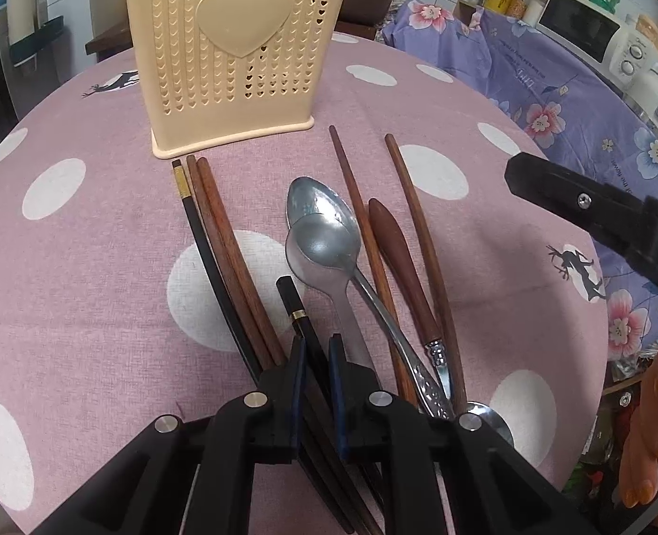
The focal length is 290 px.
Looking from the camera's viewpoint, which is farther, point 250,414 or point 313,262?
point 313,262

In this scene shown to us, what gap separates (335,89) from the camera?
28.0 centimetres

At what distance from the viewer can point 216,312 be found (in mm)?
134

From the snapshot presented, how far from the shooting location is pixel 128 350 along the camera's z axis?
0.370 ft

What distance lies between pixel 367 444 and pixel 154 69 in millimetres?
210

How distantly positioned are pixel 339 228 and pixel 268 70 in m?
0.124

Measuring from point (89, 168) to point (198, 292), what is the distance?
158mm

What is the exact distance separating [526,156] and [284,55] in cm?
16.2

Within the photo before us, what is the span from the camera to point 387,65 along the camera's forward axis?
375 millimetres

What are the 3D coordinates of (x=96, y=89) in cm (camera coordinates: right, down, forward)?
(-29.9, -23.6, 23.1)

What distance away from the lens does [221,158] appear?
0.623 ft

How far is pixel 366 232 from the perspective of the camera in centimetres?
17.3

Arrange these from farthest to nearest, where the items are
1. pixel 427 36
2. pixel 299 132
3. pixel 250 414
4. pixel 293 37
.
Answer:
pixel 427 36 → pixel 299 132 → pixel 293 37 → pixel 250 414

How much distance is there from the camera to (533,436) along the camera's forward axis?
0.413ft

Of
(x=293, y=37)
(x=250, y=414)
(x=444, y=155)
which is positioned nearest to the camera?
(x=250, y=414)

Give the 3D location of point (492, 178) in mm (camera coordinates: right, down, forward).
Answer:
(167, -90, 252)

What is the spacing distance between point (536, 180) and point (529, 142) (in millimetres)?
391

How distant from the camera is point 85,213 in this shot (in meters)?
0.144

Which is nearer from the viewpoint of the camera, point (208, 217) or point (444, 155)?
point (208, 217)

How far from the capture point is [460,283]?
6.81 inches

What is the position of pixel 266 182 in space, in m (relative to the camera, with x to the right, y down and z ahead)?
(-0.041, -0.057, 0.185)

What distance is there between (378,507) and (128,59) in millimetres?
588

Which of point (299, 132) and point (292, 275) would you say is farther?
point (299, 132)
